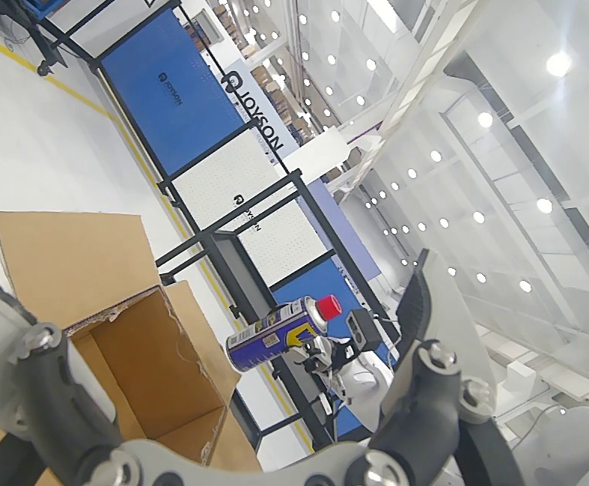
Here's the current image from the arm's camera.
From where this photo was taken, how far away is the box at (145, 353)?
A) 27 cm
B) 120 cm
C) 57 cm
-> C
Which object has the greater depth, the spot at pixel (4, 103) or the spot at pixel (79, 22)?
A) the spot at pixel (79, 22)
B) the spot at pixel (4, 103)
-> A
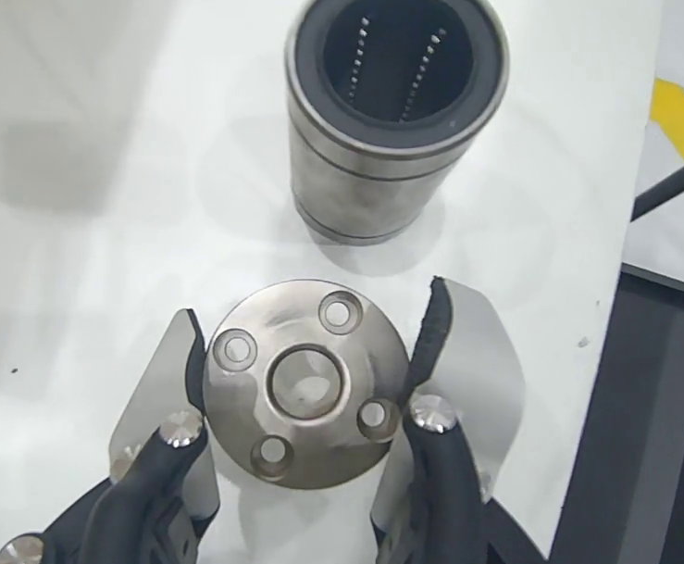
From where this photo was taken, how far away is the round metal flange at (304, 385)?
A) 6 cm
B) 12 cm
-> B
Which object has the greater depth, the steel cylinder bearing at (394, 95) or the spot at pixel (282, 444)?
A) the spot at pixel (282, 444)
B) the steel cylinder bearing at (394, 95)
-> B
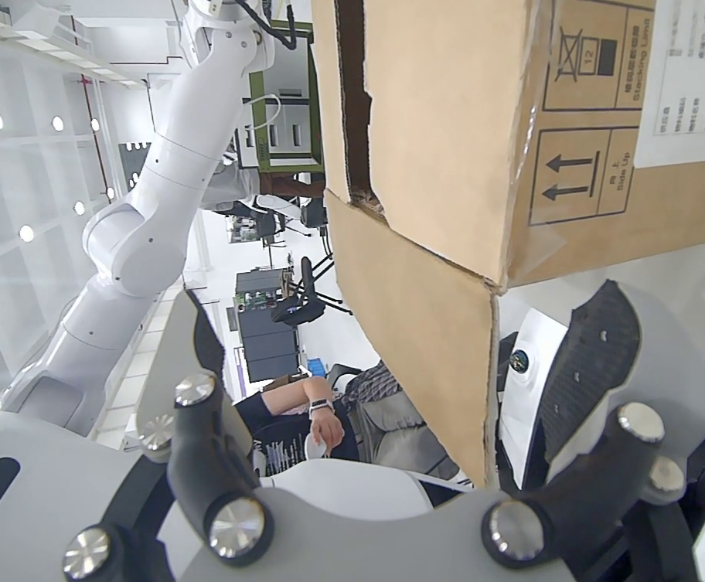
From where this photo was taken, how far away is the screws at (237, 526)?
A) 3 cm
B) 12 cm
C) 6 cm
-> C
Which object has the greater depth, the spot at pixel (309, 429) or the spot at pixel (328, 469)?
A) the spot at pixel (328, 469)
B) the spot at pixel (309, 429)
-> B
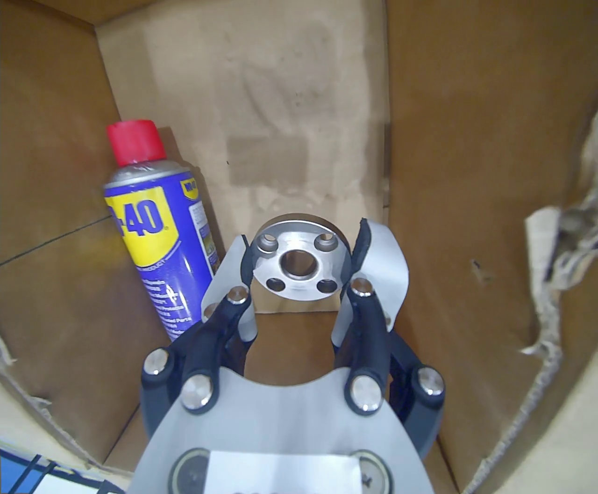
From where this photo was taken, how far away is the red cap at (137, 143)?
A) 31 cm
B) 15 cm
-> B
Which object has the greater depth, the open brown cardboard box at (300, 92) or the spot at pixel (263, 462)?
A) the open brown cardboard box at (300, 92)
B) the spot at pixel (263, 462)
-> A
